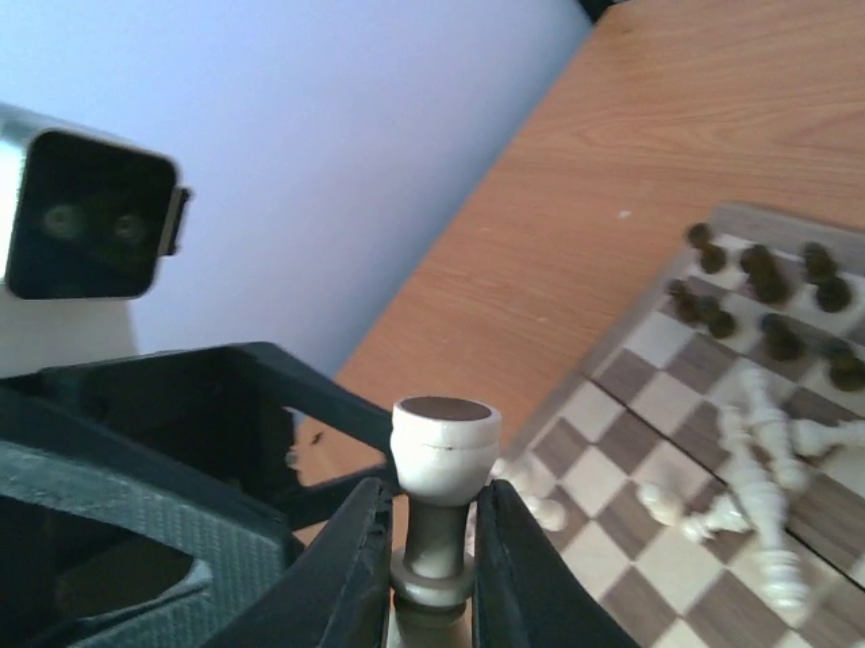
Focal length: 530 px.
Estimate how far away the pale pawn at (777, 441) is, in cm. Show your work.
Actual size ≈ 6.1 cm
Edges: (742, 370), (802, 489)
Size in pixels = √((802 - 742)² + (489 - 370)²) = 133 px
Depth = focal length · actual size / size in pixels = 530 · 6.1 / 133 = 24.3 cm
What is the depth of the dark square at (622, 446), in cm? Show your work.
Actual size ≈ 2.8 cm
Edges: (611, 460), (644, 422)
Size in pixels = √((644 - 611)² + (460 - 422)²) = 50 px
Depth = focal length · actual size / size in pixels = 530 · 2.8 / 50 = 29.7 cm
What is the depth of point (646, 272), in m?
0.380
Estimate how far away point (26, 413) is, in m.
0.101
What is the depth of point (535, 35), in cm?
66.0
